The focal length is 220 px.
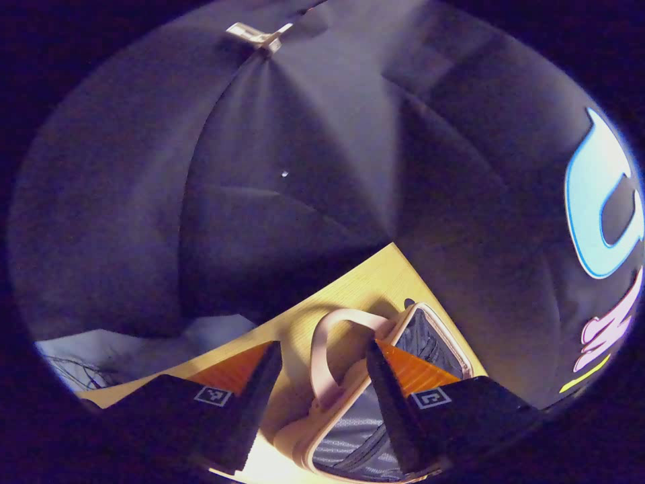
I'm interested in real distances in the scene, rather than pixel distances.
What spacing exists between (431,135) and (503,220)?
203mm

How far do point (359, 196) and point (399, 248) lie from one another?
180 millimetres

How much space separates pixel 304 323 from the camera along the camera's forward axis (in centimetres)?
22.0

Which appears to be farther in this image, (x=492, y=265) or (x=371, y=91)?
(x=492, y=265)

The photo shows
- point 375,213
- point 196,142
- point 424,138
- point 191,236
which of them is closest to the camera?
point 196,142

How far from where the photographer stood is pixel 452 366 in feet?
0.788

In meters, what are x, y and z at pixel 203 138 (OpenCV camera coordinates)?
(-0.181, -0.179, 0.254)

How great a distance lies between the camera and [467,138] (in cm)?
24.6

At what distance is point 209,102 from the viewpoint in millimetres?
211

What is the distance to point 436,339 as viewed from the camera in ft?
0.851

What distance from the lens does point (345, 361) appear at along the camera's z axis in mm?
207

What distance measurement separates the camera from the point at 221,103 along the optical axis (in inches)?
8.85

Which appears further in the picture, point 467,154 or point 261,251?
point 261,251

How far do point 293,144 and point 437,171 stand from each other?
0.251 meters

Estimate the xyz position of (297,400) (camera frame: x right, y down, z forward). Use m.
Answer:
(-0.026, 0.173, 0.154)

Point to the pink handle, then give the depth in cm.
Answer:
[319,349], 16.4 cm

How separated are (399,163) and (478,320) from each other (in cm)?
43.5

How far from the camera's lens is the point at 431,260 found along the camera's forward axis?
43.0cm
